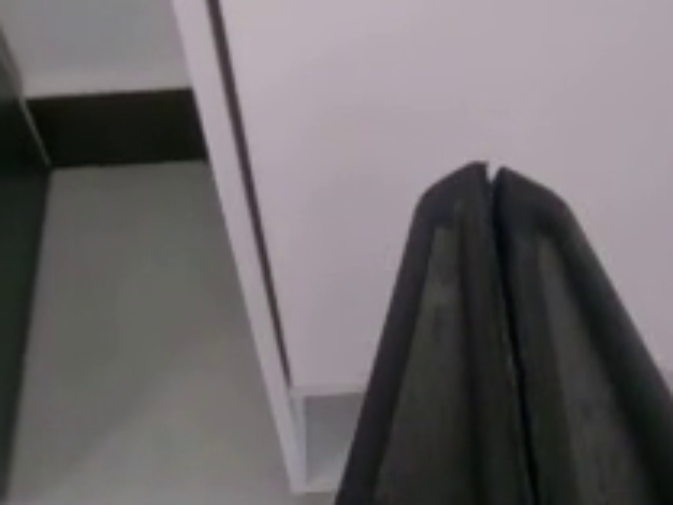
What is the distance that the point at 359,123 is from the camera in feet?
1.043

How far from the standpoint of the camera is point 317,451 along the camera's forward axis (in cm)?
54.6

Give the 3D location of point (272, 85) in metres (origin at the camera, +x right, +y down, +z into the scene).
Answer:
(-0.018, -0.048, 0.305)

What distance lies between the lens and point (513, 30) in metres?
0.287

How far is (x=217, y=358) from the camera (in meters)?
0.602

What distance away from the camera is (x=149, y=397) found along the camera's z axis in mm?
591

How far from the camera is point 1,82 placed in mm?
601

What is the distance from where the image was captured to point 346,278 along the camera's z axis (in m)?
0.389

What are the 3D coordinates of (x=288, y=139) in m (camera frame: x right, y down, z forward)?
(-0.014, -0.035, 0.325)

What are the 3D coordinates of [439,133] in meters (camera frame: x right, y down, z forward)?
(0.032, -0.037, 0.322)

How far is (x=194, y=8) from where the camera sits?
281mm

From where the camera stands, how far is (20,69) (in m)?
0.614
